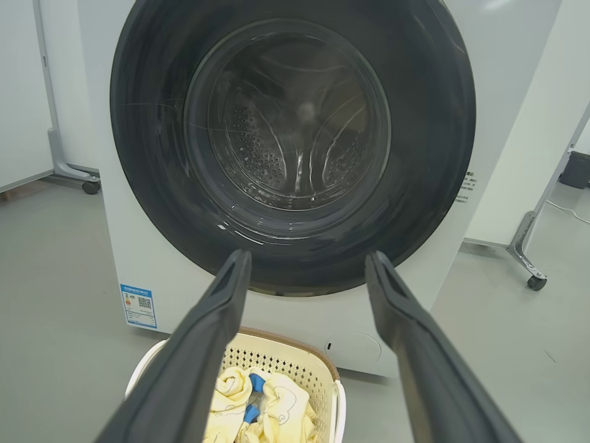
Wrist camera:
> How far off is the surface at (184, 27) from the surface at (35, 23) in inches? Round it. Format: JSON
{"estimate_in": 41}
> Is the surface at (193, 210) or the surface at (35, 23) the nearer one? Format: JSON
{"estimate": "surface at (193, 210)"}
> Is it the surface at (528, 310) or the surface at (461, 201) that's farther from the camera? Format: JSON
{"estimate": "surface at (528, 310)"}
